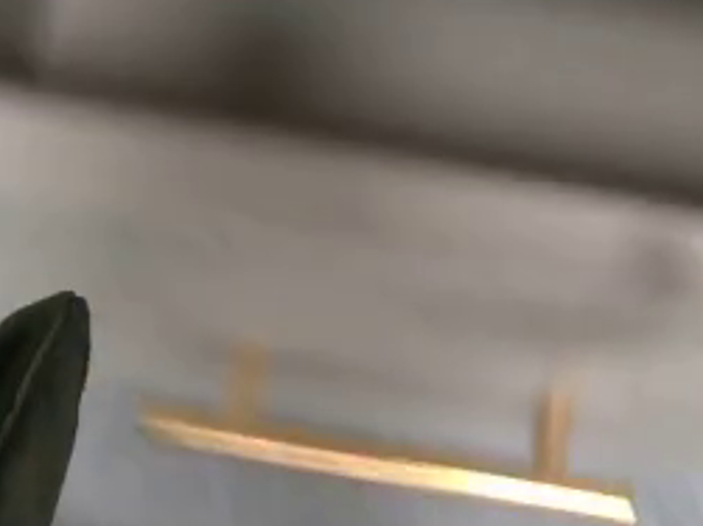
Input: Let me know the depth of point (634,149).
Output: Roughly 13.8 in.
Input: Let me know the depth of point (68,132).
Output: Roughly 7.2 in.
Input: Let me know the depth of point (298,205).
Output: Roughly 7.1 in.
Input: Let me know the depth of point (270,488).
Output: Roughly 25.7 in.
